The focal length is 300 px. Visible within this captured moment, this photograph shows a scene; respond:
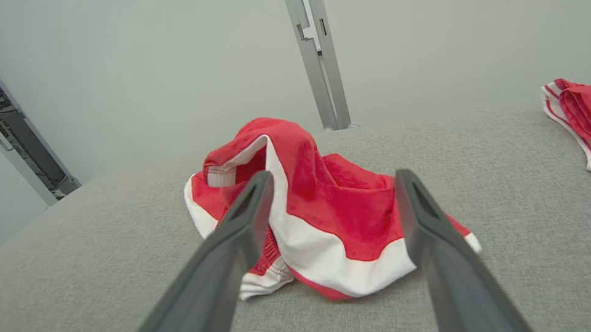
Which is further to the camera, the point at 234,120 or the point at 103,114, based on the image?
the point at 103,114

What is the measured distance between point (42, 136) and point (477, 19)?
1365 mm

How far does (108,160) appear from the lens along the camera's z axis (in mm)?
1085

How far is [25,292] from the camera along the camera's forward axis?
1.182ft

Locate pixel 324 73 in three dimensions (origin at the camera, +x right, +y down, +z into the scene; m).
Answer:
(0.071, -0.225, 0.728)

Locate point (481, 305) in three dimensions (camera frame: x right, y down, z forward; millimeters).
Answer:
(39, 29, 60)

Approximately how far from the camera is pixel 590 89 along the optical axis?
268 mm

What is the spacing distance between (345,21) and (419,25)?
15.8cm

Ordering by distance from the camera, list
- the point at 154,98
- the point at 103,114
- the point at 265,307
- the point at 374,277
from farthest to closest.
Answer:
the point at 103,114 → the point at 154,98 → the point at 265,307 → the point at 374,277

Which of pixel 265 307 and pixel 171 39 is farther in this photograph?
pixel 171 39

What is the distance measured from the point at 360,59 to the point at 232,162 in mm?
545

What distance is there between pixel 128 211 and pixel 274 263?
11.63 inches

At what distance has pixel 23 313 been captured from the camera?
0.329 metres

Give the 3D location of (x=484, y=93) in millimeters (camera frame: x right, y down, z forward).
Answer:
(431, -166, 649)

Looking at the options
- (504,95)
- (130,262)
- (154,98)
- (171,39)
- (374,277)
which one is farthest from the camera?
(154,98)

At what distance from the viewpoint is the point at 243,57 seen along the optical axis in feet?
2.480

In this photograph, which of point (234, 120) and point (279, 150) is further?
point (234, 120)

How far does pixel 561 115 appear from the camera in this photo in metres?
0.311

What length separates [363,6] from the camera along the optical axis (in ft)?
2.034

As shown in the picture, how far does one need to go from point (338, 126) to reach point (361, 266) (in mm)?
606

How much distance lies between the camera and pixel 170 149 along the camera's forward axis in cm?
98.4

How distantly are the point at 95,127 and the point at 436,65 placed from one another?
1024 mm

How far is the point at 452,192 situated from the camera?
265 millimetres
